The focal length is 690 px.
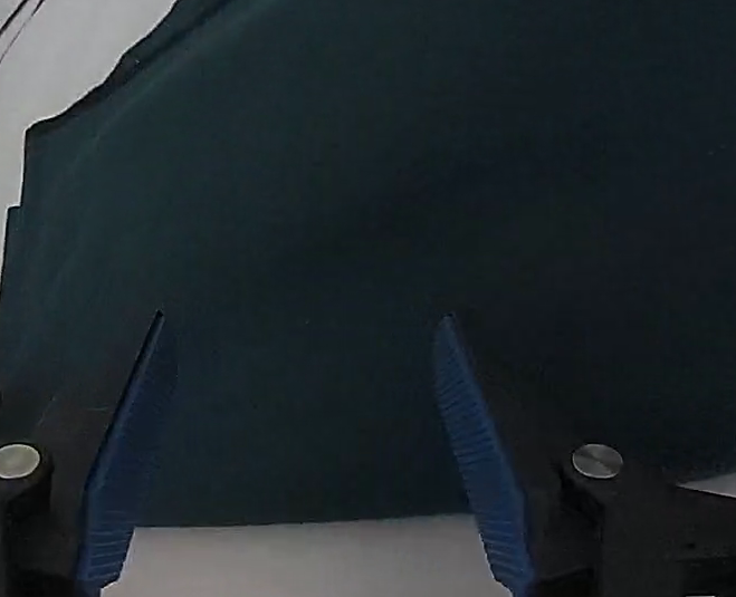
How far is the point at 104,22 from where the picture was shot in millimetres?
475

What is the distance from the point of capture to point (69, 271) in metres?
0.302

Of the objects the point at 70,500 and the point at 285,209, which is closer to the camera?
the point at 70,500

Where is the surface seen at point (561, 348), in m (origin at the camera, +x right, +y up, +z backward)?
(0.039, -0.011, -0.137)

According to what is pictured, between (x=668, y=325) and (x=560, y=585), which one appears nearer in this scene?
(x=560, y=585)

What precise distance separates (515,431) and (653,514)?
0.023 meters

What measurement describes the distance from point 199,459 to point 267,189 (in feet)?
0.284

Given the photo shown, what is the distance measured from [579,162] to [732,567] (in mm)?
94

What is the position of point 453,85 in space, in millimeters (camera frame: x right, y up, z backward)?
(22, 53, -169)

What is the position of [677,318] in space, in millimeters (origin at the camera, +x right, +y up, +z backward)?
(57, -5, -120)

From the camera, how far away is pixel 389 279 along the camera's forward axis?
17.4 cm

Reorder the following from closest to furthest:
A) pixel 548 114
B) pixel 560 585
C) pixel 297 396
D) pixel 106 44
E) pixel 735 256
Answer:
pixel 560 585 → pixel 735 256 → pixel 548 114 → pixel 297 396 → pixel 106 44

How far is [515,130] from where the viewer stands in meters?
0.154

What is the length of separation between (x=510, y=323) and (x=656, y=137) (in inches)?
1.93

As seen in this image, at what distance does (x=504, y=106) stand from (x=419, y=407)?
7.2 centimetres

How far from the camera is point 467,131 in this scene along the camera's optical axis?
0.163m

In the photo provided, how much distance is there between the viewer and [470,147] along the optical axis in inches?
6.37

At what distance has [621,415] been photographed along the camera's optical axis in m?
0.124

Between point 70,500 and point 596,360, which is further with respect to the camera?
point 596,360

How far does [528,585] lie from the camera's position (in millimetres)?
72

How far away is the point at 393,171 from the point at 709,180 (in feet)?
0.273

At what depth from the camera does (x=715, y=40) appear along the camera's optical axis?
12.2 cm

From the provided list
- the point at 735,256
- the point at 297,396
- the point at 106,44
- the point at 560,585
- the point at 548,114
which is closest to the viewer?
the point at 560,585
